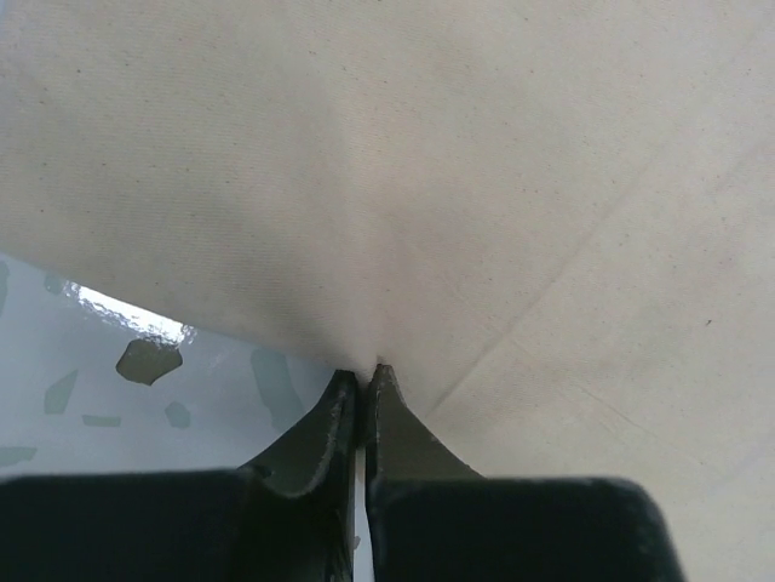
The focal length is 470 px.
How far in front of the end effector tip, along its axis, is the cloth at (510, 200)? (Unit: inches)
1.6 inches

Operator check: the cloth left or right of TCP?
Right

